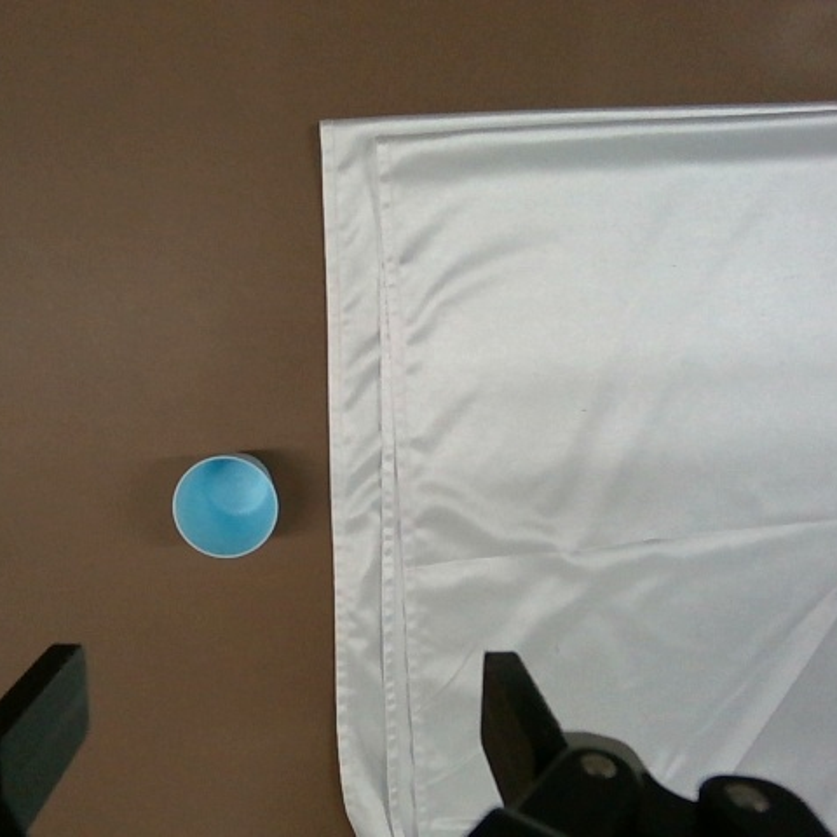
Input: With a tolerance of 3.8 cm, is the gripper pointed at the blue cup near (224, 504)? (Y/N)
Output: N.
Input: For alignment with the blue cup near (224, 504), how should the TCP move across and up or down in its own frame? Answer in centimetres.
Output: 7.9 cm to the left and 4.0 cm down.
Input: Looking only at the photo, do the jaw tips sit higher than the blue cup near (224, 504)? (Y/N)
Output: N.
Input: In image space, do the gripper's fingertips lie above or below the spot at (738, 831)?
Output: Above.
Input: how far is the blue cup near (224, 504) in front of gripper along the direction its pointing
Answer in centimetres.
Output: ~40.7 cm.
